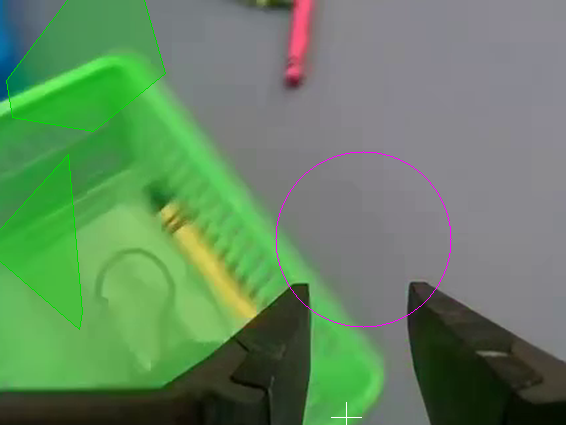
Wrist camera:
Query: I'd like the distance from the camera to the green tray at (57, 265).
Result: about 7.3 in
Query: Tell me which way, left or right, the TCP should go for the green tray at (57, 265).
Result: left
